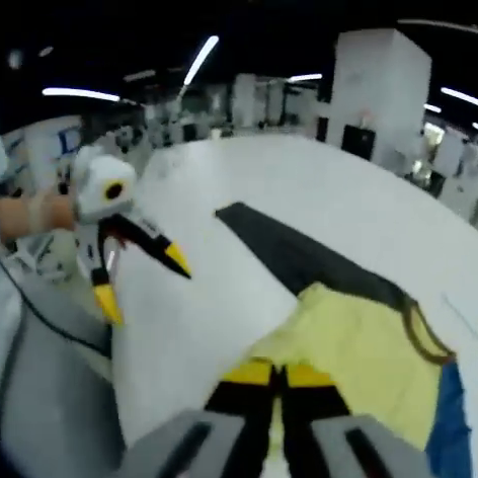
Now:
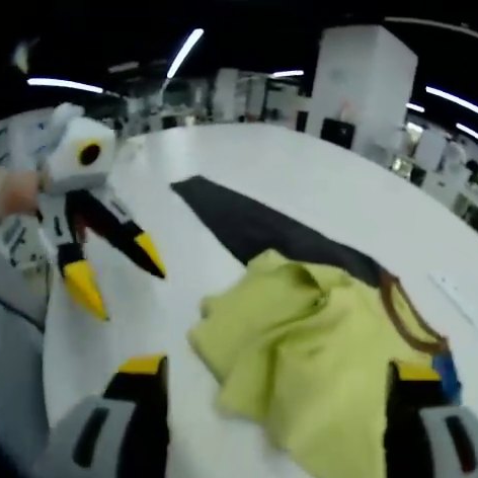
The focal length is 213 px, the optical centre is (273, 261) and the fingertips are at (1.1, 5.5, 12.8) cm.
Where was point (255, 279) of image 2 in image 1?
[306, 310]
